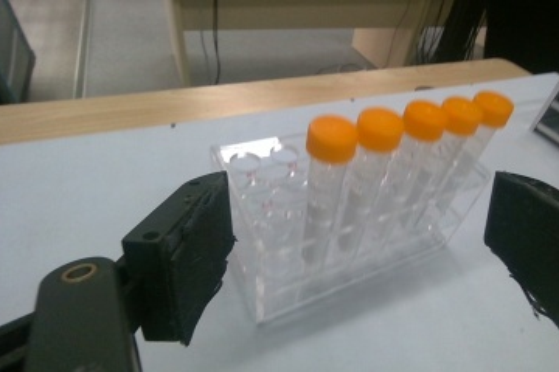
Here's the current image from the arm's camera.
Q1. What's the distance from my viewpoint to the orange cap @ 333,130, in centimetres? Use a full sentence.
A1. The depth of the orange cap @ 333,130 is 13.6 cm.

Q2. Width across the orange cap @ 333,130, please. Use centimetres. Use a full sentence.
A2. A gripper closing on the orange cap @ 333,130 needs an opening of about 2.0 cm.

